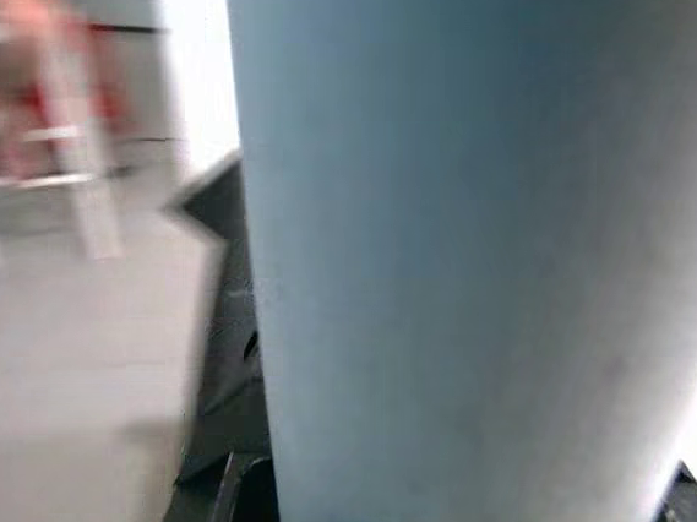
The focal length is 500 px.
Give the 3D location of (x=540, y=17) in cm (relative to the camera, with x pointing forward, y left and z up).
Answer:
(3.7, -1.5, 1.9)

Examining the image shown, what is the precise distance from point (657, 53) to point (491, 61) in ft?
0.042

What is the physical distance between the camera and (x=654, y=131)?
4.0 centimetres

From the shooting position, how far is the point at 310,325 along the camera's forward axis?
0.054 metres

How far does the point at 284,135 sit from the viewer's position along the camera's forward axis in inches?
1.90

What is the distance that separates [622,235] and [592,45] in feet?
0.053

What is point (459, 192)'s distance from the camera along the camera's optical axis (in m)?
0.043

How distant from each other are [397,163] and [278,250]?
1.7 centimetres

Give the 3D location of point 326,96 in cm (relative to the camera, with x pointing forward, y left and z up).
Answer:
(4.4, 0.2, 1.5)

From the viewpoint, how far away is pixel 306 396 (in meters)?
0.058

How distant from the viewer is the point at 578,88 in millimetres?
39

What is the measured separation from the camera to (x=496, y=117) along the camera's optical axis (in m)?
0.040

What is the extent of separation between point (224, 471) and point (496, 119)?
0.171 ft

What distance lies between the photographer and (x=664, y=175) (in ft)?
0.135

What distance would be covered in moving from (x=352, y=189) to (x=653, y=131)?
0.026 meters

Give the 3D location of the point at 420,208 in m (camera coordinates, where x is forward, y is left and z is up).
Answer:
(0.044, -0.006, 0.005)

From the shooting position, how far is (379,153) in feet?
0.144

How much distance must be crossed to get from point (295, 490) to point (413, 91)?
48 mm
